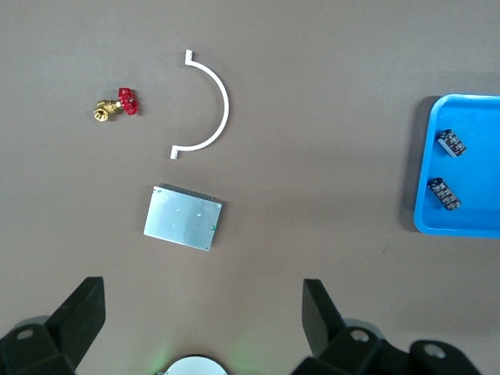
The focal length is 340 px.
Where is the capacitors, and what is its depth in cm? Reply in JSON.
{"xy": [446, 194], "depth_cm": 62.5}
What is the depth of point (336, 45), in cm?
60.7
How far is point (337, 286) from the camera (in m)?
0.696
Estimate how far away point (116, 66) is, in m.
0.622
